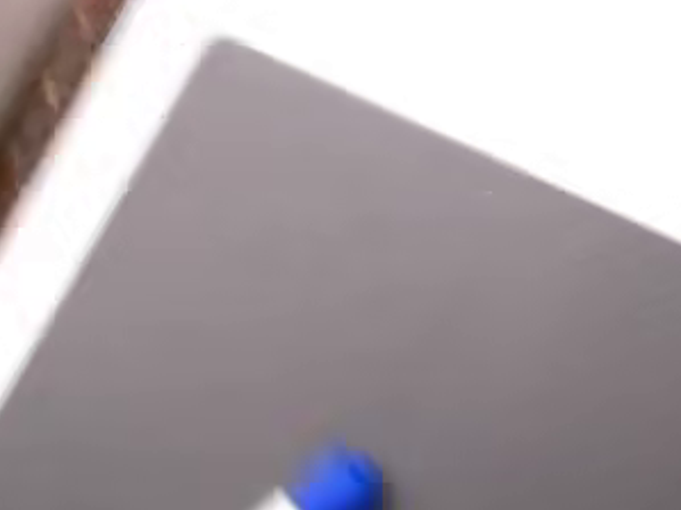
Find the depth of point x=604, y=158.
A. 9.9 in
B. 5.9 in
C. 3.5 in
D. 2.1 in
A
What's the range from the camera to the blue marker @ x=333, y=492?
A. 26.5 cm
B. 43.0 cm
A
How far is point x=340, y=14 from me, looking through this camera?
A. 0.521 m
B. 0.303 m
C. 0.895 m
B
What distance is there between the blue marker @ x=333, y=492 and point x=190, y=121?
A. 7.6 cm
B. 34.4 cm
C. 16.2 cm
C
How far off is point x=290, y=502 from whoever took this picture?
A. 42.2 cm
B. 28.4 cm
B
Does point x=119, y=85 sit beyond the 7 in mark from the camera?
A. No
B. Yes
B
